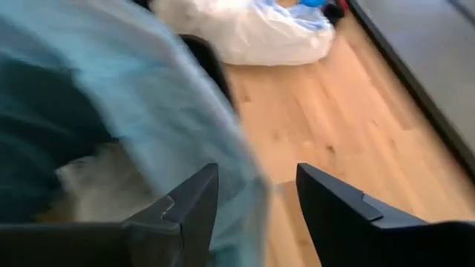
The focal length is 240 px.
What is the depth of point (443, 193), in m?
0.397
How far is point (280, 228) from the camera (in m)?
0.382
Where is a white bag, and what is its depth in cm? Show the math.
Position in the image: (261, 33)
Endpoints: (177, 32), (333, 32)
Size in the image = 333 - 177 = 156 px
True size ≈ 33.8 cm
Distance = focal length × true size / size in the image = 240 × 33.8 / 156 = 52.0 cm
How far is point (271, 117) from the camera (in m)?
0.475
